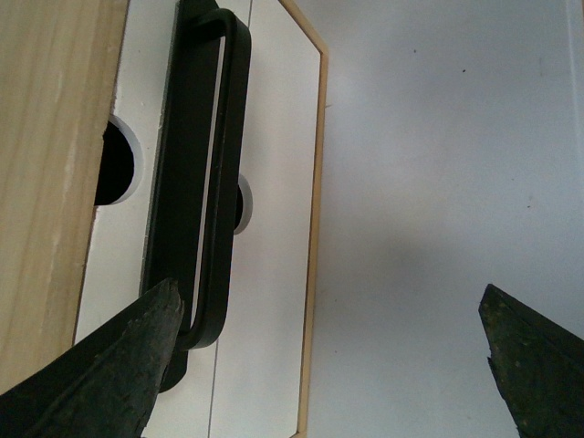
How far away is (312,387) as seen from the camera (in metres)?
0.294

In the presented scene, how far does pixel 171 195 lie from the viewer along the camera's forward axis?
6.47 inches

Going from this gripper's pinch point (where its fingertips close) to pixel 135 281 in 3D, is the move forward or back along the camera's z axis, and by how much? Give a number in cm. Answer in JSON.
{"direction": "forward", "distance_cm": 5.7}

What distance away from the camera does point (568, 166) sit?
229mm

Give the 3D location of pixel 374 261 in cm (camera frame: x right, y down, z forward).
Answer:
(6.5, 2.9, 28.5)

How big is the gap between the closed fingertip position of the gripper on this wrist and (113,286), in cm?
9.5

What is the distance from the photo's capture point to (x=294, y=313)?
279 millimetres

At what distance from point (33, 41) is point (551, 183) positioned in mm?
305

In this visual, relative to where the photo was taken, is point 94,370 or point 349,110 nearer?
point 94,370

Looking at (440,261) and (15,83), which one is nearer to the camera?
(15,83)

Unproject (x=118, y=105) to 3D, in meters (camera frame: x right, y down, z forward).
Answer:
(-0.074, -0.050, 0.154)

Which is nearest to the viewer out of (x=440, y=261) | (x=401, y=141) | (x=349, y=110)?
(x=440, y=261)

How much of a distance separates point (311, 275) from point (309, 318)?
3.6cm

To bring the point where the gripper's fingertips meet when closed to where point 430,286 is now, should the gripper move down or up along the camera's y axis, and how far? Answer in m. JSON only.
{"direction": "down", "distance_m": 0.023}

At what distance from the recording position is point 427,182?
27.4 centimetres

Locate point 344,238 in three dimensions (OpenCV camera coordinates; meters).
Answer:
(0.044, 0.012, 0.302)

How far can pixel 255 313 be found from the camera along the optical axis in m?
0.236

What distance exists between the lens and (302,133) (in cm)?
29.9

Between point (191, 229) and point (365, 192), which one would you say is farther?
point (365, 192)

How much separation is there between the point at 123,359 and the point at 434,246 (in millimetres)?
235

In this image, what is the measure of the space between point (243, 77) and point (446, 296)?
0.196 meters

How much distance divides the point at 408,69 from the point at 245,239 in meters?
0.198

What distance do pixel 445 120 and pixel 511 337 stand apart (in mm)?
226

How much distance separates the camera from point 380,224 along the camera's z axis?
0.288 meters

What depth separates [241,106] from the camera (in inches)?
6.70

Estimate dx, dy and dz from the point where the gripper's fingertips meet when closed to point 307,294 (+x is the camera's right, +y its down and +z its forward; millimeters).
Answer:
(4, 36, 195)

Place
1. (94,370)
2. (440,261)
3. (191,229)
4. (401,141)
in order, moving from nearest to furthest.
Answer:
(94,370) → (191,229) → (440,261) → (401,141)
